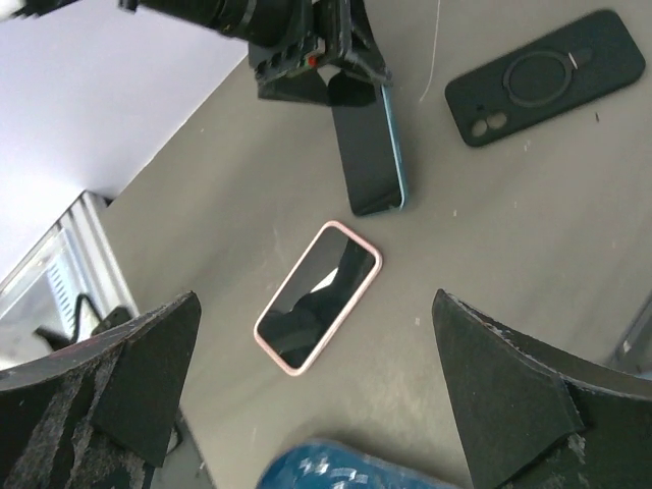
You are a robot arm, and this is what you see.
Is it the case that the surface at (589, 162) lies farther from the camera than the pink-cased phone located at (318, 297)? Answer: no
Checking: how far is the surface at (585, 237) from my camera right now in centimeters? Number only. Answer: 32.5
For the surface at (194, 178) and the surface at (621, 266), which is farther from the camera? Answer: surface at (194, 178)
